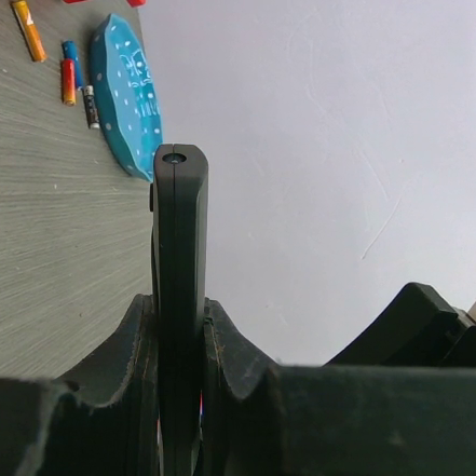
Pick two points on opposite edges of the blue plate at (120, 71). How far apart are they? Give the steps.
True size ≈ 18.0 cm
Edges: (109, 16), (142, 177)
Apparent size = sqrt((142 - 109)^2 + (177 - 16)^2) = 164 px
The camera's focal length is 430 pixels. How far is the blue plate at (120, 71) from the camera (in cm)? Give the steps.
Depth = focal length * true size / apparent size = 430 * 18.0 / 164 = 47.2 cm
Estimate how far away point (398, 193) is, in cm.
69.5
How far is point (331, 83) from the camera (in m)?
0.687
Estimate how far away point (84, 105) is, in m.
0.422
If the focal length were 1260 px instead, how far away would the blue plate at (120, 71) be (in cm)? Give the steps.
Depth = focal length * true size / apparent size = 1260 * 18.0 / 164 = 138.3 cm
